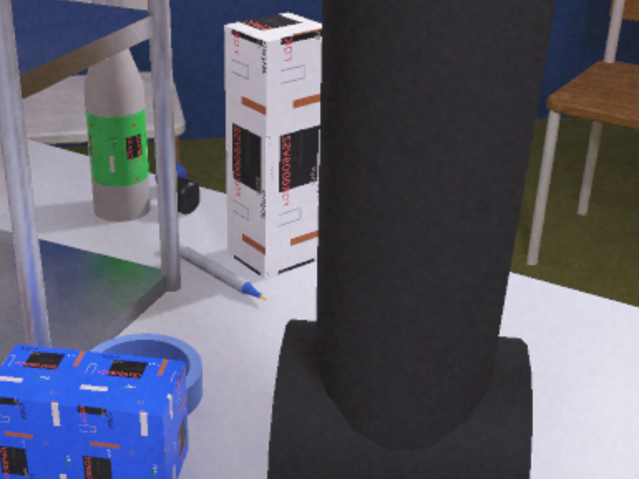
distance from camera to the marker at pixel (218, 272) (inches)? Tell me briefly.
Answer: The camera is 35.6 inches from the marker at pixel (218, 272).
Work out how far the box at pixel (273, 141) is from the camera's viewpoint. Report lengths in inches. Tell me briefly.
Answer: About 33.8 inches.
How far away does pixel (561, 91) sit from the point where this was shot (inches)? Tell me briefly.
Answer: 100.0 inches, roughly.
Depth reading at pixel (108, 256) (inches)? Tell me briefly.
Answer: That's 35.9 inches.
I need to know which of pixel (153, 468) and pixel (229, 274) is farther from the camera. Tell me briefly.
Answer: Pixel (229, 274) sits farther back.
